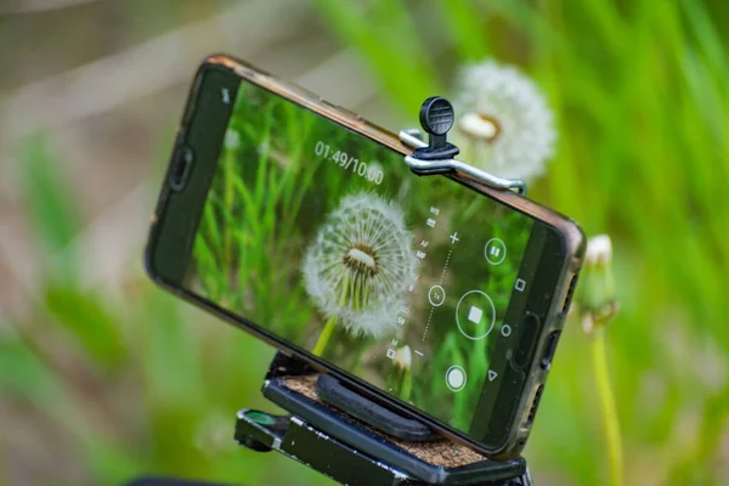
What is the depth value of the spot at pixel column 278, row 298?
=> The distance from the camera to the spot at pixel column 278, row 298 is 21.9 in.
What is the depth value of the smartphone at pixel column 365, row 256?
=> The distance from the camera to the smartphone at pixel column 365, row 256 is 20.7 in.
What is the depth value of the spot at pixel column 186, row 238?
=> The distance from the camera to the spot at pixel column 186, row 238 is 23.0 in.
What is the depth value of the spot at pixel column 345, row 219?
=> The distance from the camera to the spot at pixel column 345, row 219 is 21.1 in.
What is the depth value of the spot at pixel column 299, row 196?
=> The distance from the camera to the spot at pixel column 299, row 196 is 21.6 in.
